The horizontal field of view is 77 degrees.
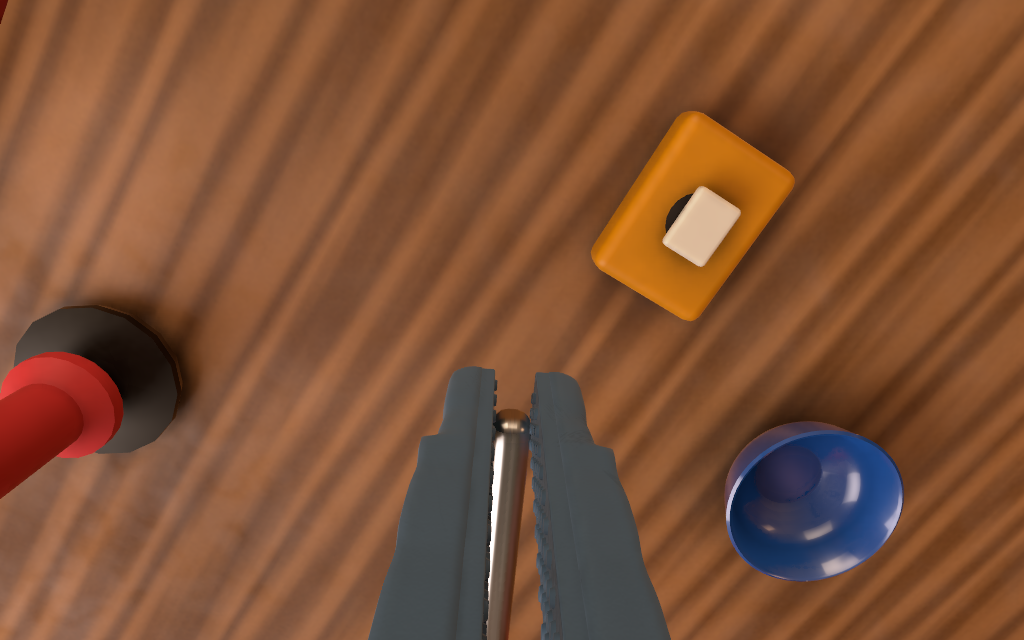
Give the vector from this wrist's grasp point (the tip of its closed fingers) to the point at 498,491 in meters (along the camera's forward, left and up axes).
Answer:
(-0.003, 0.004, -0.023)

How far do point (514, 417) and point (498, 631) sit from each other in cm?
6.4

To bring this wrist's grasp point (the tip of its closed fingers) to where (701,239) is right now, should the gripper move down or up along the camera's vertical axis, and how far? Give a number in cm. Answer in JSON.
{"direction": "up", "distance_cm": 6.8}

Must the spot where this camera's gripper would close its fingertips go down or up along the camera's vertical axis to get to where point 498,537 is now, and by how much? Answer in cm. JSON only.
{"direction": "down", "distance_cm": 3.6}

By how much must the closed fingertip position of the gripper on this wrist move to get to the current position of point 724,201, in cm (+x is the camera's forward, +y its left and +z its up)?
(20.5, -12.3, 8.9)

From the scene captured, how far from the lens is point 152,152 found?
1.343 feet

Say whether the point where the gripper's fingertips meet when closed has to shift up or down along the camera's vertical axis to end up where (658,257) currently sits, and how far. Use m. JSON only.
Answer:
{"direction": "up", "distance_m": 0.059}

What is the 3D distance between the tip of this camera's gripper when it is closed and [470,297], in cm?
27.8

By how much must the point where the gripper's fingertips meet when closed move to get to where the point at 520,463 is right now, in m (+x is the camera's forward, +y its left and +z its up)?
(-0.006, -0.002, -0.015)

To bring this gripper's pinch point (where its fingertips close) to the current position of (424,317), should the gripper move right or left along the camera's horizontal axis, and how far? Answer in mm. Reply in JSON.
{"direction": "left", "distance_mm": 61}

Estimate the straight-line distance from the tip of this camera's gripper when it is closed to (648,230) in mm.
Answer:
251

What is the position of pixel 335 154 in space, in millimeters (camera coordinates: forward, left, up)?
(410, 113, 106)

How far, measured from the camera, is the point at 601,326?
0.448m

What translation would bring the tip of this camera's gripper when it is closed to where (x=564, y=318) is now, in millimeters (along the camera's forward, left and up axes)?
(279, -36, 22)

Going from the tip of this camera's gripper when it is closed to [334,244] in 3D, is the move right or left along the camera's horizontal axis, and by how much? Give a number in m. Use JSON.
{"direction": "left", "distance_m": 0.119}

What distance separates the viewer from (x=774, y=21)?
38.7cm

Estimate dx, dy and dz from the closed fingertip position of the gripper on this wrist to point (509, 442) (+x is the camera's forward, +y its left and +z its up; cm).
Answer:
(-0.8, 0.1, -1.0)

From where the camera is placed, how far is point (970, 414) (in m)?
0.471
